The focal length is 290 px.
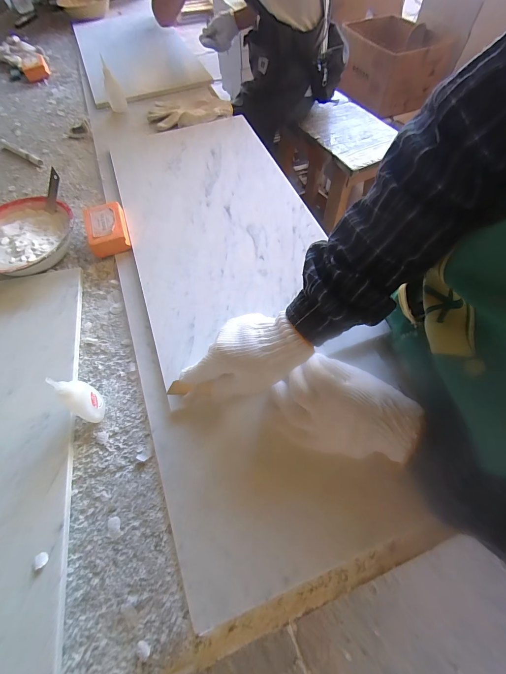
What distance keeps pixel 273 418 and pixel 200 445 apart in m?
0.092

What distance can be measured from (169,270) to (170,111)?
0.479 meters

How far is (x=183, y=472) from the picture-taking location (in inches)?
13.00

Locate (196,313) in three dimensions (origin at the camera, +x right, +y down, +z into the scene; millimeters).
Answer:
(-79, -33, 407)

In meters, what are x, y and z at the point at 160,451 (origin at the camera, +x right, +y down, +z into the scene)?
(-0.108, 0.133, 0.339)

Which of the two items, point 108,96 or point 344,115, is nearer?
point 108,96

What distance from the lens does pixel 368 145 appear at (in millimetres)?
893

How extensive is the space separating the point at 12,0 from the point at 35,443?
159.2 centimetres

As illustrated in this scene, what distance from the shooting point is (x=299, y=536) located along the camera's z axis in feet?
0.990

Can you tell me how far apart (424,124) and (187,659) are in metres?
0.495

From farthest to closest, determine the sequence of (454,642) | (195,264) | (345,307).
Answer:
(454,642) > (195,264) > (345,307)

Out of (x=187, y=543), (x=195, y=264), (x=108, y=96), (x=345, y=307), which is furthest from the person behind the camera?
(x=108, y=96)

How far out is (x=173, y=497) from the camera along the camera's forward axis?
31.6 centimetres

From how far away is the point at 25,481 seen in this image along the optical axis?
0.321 meters

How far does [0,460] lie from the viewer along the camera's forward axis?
330mm

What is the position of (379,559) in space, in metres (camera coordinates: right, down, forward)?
(0.129, 0.228, 0.298)

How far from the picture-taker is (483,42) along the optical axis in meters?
1.178

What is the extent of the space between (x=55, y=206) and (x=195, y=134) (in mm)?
323

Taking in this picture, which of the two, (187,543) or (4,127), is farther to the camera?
(4,127)

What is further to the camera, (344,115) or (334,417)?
(344,115)

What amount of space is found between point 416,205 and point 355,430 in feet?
0.691

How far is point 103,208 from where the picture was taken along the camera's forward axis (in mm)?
484

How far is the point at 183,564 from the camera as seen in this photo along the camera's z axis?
0.933ft
